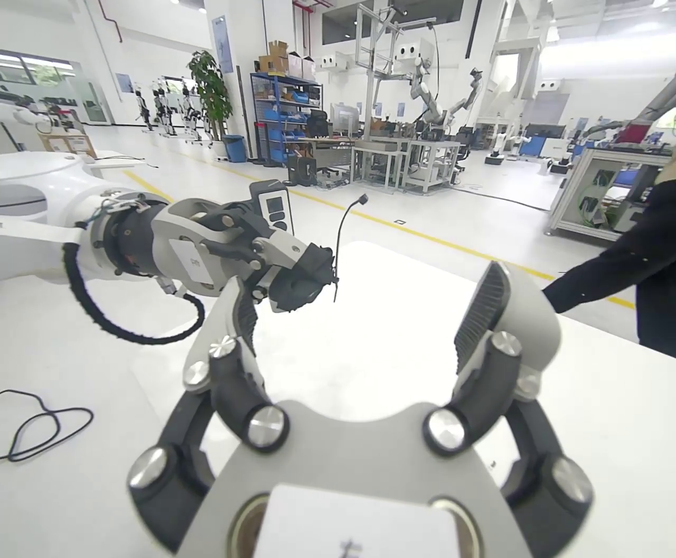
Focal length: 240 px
Of the spot at pixel (524, 18) and the spot at pixel (228, 334), the shallower in depth is the spot at pixel (228, 334).
From the camera's viewpoint, the closer of the spot at pixel (420, 272) and the spot at pixel (428, 522) is the spot at pixel (428, 522).
The range from the camera to the spot at pixel (512, 229) is 285 cm.
In camera coordinates, the spot at pixel (516, 38) has a depth of 486 cm.
The spot at pixel (451, 45) has a depth from the camera of 503 cm.
